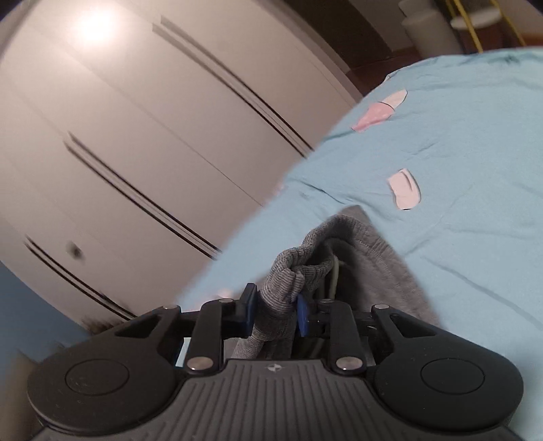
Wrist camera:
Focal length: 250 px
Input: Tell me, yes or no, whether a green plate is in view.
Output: No, there isn't one.
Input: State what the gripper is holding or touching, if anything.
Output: It appears to be gripping a piece of grey fabric.
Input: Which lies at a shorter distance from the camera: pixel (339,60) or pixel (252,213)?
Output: Pixel (252,213) is in front.
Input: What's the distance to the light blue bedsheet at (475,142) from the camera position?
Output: About 24.8 cm from the camera.
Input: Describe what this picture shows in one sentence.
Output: A black two-fingered gripper is at a bunched grey cloth on a light blue sheet with pink patches, beside a pale surface with dark grooves.
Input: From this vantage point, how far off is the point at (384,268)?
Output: I'd say 25.0 cm.
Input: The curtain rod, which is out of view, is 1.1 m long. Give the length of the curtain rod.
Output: 1.1 m
